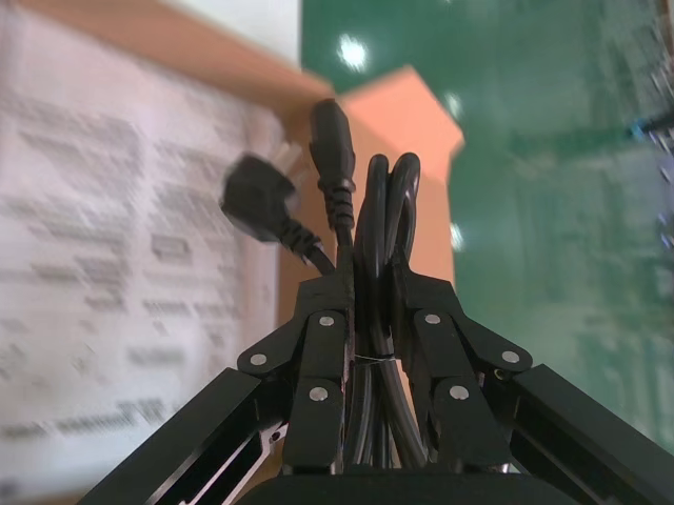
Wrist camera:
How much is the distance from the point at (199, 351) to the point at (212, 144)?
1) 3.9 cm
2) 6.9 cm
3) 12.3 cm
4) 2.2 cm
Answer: 3)
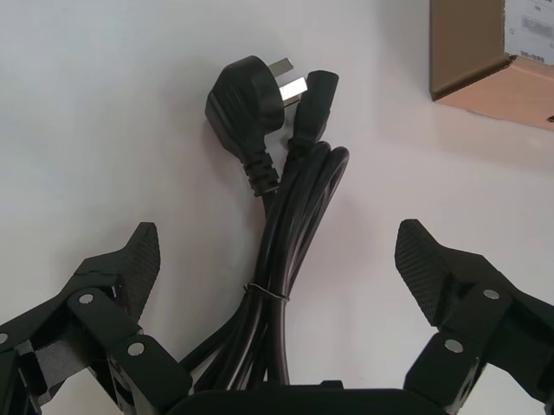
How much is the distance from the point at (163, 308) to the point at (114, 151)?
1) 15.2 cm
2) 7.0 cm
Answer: 2)
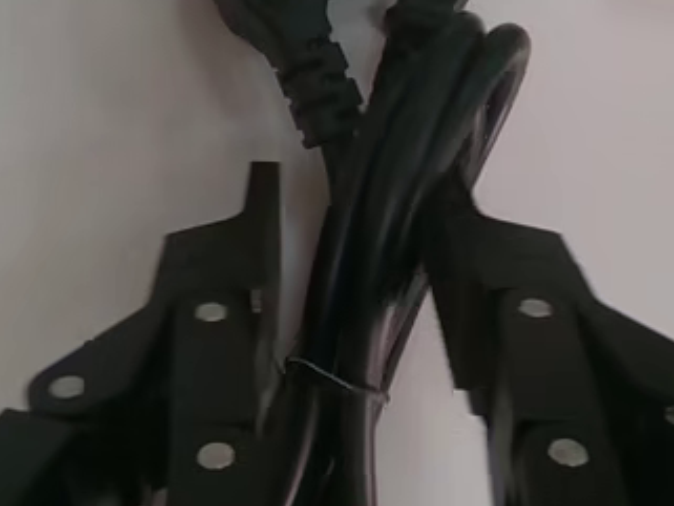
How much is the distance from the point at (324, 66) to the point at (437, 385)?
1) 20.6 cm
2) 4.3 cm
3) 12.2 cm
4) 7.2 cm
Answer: 4)
